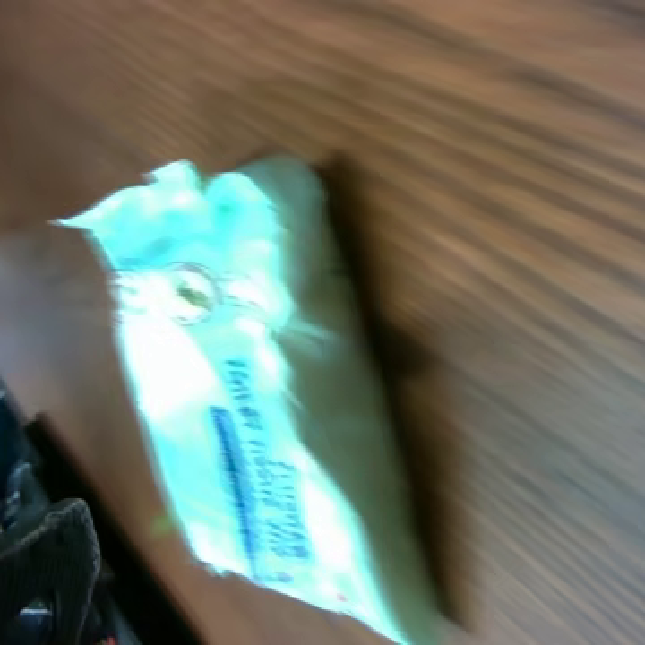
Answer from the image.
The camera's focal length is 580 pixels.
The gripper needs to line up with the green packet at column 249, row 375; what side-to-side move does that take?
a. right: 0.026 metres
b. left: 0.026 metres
b
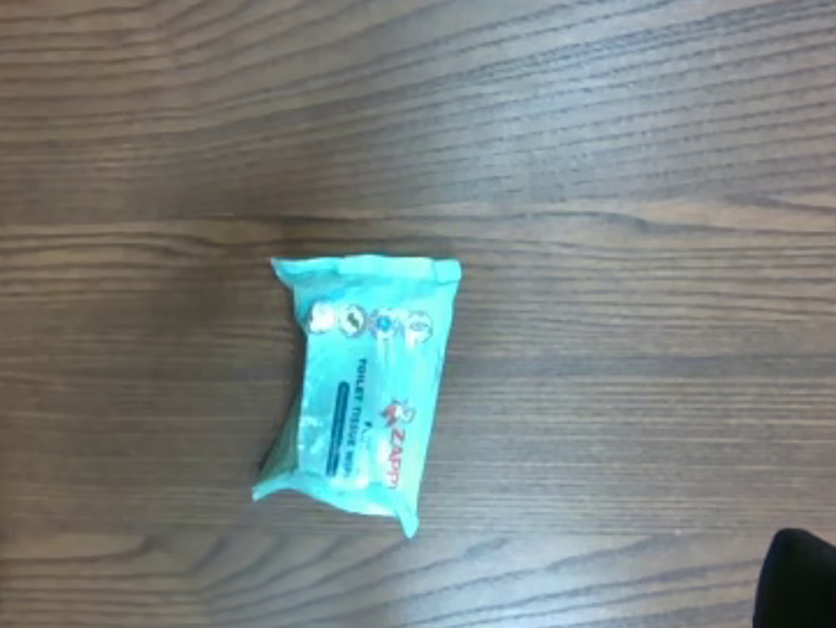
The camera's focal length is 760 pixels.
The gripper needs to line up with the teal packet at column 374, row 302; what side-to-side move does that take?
right: 0.011 metres
